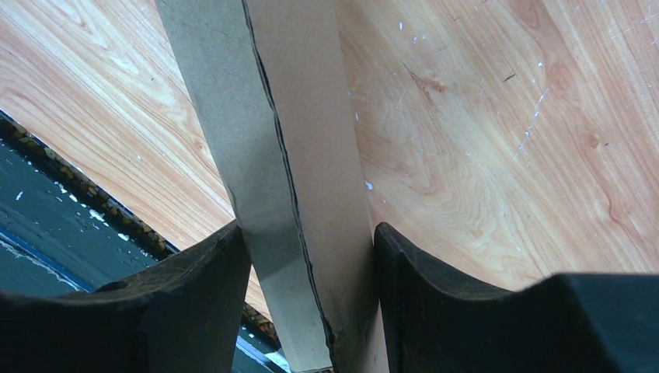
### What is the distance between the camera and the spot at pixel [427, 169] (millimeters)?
214

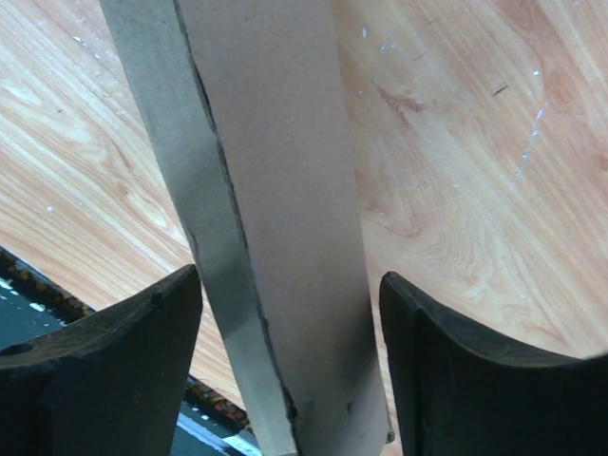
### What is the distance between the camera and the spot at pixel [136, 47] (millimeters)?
98

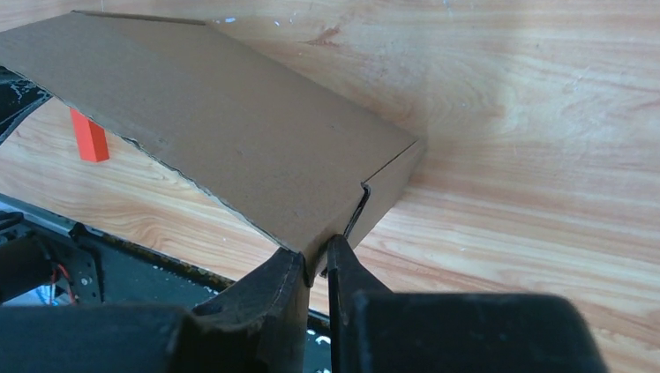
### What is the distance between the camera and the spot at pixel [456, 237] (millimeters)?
233

